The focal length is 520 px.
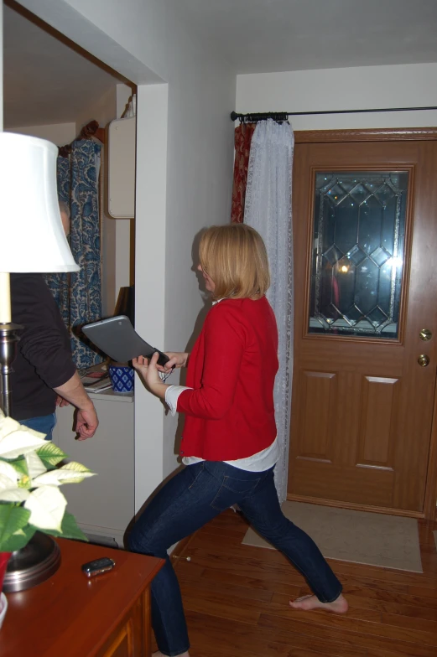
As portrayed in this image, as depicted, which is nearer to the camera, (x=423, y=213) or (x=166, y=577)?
(x=166, y=577)

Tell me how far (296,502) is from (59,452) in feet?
7.93

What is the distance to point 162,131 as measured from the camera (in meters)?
2.06

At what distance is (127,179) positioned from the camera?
7.57 feet

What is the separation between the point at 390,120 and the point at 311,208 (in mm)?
603

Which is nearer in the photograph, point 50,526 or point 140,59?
point 50,526

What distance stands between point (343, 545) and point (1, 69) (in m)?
2.42

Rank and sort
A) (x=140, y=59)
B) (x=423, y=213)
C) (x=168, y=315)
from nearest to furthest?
(x=140, y=59)
(x=168, y=315)
(x=423, y=213)

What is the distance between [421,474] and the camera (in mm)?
2879

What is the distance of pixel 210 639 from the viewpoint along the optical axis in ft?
6.16

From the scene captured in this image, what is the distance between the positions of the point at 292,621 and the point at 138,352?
4.01 ft

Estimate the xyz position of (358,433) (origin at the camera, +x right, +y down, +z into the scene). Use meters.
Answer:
(0.80, 0.60, 2.94)

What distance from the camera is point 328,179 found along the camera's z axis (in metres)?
2.89

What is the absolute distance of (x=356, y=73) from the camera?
276cm

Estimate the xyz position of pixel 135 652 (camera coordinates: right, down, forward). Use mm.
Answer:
(-163, 634, 1011)

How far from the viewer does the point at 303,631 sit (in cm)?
193

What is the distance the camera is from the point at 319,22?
227cm

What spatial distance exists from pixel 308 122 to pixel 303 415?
1650 millimetres

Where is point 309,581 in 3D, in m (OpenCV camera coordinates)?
(0.34, 0.94, 1.91)

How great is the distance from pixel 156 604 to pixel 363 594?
1.03 metres

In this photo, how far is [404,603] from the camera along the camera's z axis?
2.11m

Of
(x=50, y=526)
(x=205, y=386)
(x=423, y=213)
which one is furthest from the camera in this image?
(x=423, y=213)
